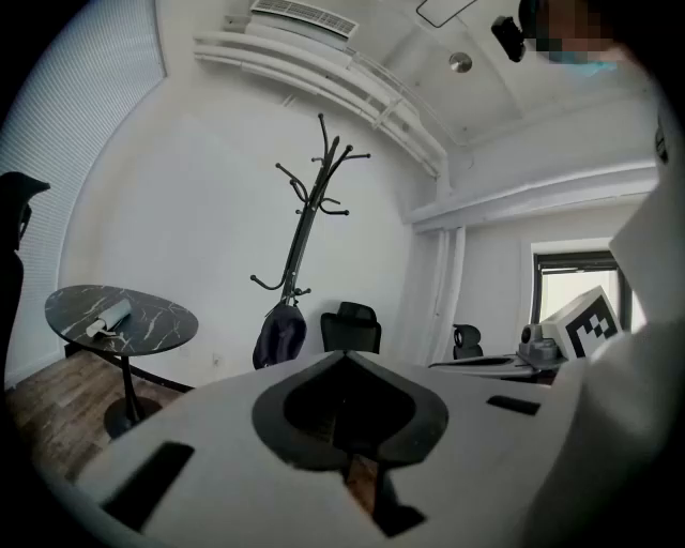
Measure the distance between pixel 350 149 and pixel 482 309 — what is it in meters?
1.541

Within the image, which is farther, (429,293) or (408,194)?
(408,194)

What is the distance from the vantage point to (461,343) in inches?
32.72

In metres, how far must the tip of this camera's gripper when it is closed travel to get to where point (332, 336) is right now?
1.103

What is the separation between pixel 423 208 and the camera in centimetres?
152.1

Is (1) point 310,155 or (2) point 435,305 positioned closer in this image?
(1) point 310,155

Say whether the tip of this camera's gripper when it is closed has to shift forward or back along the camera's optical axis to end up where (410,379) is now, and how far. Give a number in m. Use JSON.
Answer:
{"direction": "back", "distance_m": 0.045}

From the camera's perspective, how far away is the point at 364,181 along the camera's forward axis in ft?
4.824

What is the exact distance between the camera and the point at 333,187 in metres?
1.320

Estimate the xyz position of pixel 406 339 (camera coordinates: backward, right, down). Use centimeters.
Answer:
(-158.5, 66.9, 71.4)

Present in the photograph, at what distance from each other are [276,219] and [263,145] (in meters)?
0.686

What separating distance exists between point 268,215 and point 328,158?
68.9 centimetres

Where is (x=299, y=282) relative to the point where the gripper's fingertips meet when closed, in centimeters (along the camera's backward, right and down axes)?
(-106.5, -33.6, 1.5)

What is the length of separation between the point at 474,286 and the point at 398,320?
0.830m

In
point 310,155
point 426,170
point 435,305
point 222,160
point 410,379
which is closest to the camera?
point 410,379

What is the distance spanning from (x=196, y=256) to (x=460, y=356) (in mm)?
1781

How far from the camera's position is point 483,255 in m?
1.237

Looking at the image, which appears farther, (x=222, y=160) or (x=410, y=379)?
(x=222, y=160)

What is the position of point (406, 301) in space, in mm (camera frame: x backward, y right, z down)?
(-1670, 680, 308)

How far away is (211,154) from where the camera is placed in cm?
85.8

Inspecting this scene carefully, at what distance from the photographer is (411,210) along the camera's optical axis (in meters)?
1.778

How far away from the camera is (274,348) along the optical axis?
1.389 ft

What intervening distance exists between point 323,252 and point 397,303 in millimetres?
949

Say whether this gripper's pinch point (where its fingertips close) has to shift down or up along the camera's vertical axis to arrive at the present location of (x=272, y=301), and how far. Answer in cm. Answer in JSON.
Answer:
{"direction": "down", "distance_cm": 14.9}

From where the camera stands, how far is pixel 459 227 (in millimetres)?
1379

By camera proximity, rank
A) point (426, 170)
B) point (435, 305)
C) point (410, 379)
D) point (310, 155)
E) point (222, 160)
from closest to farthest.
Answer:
point (410, 379)
point (222, 160)
point (310, 155)
point (435, 305)
point (426, 170)

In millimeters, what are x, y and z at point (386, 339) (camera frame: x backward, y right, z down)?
(-1576, 452, 696)
